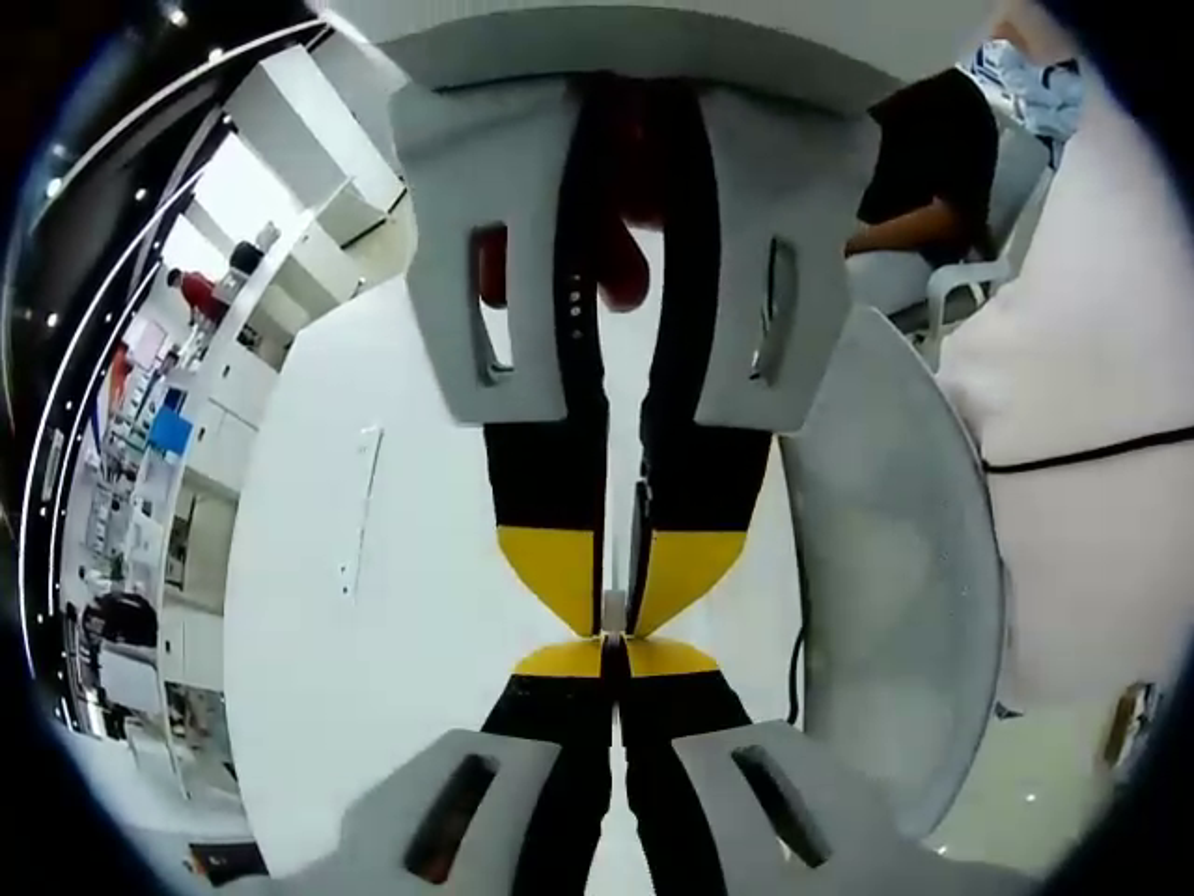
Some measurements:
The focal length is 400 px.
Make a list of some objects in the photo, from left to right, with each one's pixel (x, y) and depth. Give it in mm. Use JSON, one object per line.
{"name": "white cabinet", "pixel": [319, 277], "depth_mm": 2145}
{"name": "white strip", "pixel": [360, 467], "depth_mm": 556}

